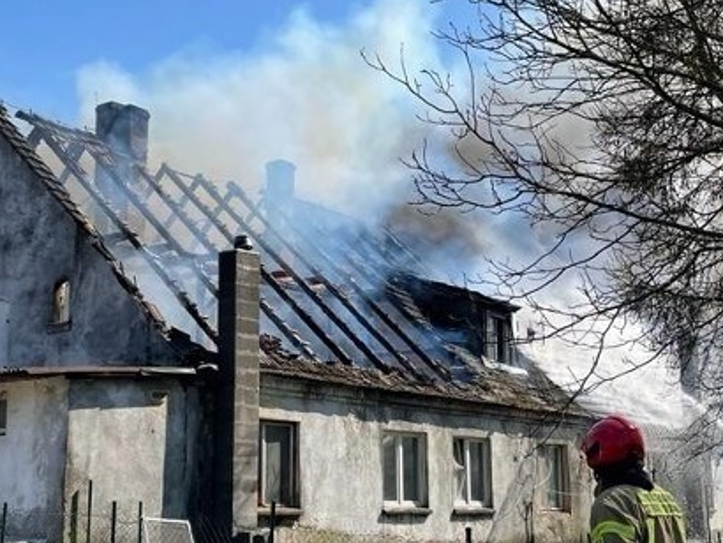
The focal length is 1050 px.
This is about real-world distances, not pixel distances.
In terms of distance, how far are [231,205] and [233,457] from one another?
26.9 feet

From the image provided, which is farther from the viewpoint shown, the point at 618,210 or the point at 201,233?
the point at 201,233

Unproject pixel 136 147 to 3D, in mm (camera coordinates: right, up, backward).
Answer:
(-4776, 2625, -22054)

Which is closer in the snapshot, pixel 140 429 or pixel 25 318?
pixel 140 429

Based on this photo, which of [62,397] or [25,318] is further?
[25,318]

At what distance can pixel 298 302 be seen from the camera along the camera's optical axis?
1946 cm

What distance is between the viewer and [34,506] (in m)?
13.7

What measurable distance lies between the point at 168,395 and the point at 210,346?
119cm

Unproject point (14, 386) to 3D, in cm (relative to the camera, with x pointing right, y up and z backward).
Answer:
(-485, -162, -1440)

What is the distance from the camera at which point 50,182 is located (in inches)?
699

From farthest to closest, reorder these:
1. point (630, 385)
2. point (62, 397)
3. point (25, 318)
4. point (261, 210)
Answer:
point (630, 385), point (261, 210), point (25, 318), point (62, 397)

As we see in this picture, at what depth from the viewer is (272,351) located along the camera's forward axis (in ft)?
55.5

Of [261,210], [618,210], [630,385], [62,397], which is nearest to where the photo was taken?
[618,210]

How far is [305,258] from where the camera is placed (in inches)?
854

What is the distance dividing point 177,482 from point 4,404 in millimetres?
2690

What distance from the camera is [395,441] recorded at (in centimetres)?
1904

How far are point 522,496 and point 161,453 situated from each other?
964 cm

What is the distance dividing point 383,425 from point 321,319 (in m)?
2.31

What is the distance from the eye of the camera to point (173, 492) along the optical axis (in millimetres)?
14913

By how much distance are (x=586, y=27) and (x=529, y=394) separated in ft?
50.3

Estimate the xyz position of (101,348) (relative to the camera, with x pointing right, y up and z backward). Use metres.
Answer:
(-4.07, -1.20, -16.18)

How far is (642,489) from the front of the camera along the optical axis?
15.1 feet

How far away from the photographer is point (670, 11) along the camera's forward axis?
855 centimetres
